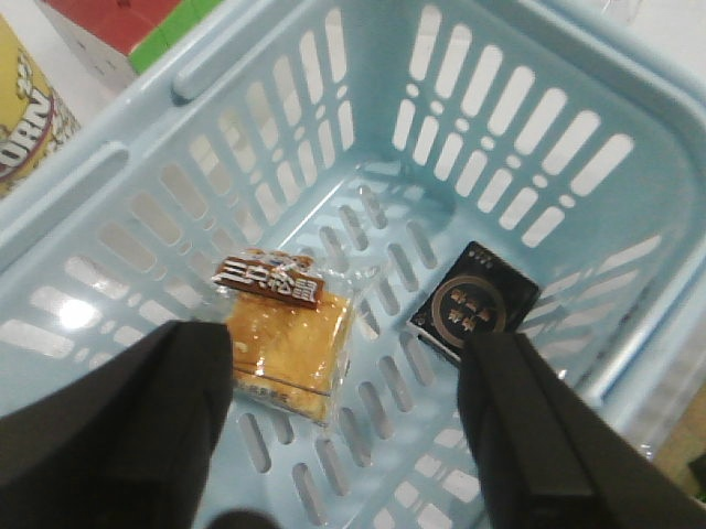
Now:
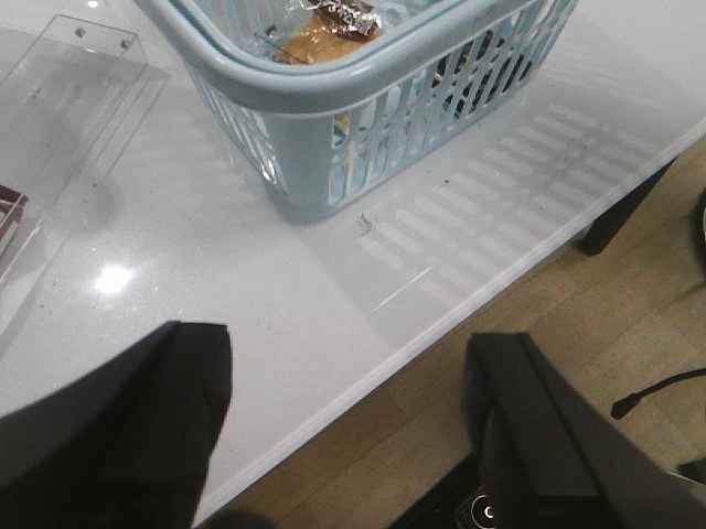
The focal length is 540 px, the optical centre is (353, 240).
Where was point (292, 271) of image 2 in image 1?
out of view
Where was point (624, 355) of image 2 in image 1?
hidden
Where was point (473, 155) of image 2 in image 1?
hidden
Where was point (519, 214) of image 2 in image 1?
hidden
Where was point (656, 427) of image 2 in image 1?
hidden
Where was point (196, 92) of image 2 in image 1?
hidden
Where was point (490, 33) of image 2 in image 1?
hidden
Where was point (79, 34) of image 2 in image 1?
out of view
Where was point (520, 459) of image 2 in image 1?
on the gripper
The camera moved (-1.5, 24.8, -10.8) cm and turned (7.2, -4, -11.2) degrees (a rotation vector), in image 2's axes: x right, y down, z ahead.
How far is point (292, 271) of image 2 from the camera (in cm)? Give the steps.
Match in image 1: out of view, so can't triangulate
Depth by eye ≈ 39.7 cm
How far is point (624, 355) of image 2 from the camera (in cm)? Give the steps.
Match in image 1: hidden, so can't triangulate
Depth by eye ≈ 118.7 cm
